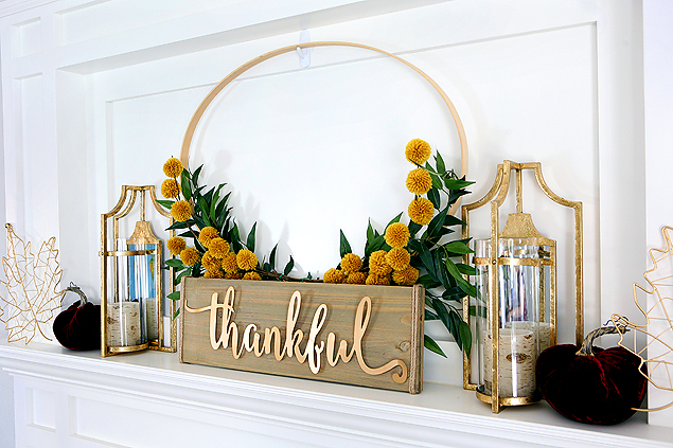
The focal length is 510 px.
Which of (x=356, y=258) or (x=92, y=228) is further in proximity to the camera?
(x=92, y=228)

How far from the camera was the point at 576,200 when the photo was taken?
0.95m

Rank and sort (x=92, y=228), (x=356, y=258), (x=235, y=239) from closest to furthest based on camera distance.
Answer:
(x=356, y=258)
(x=235, y=239)
(x=92, y=228)

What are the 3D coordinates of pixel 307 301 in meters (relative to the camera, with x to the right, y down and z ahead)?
(-0.06, 0.16, 1.07)

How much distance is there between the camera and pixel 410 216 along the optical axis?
953 mm

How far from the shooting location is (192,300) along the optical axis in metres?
1.20

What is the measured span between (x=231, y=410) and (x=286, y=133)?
2.14 feet

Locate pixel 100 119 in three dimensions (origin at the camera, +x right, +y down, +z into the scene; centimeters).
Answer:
(-71, -31, 151)

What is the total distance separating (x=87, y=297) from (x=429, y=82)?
3.78 feet

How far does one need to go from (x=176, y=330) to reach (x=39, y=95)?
0.84 metres

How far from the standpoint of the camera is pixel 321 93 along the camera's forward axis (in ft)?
3.92

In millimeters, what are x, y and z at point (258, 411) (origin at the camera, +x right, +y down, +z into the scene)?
(-168, 401, 1081)

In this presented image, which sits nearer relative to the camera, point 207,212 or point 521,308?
point 521,308

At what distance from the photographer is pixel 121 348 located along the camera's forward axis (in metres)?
1.31

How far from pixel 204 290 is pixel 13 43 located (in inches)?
40.9

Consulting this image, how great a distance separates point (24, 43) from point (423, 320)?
1.46 meters

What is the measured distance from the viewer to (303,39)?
3.91 ft

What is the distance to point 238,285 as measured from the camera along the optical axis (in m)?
1.15

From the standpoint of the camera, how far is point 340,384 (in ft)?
3.40

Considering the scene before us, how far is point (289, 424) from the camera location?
1.05m

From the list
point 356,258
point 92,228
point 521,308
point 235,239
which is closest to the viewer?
point 521,308

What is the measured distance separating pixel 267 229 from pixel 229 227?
110 mm

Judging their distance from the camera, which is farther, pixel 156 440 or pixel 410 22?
pixel 156 440
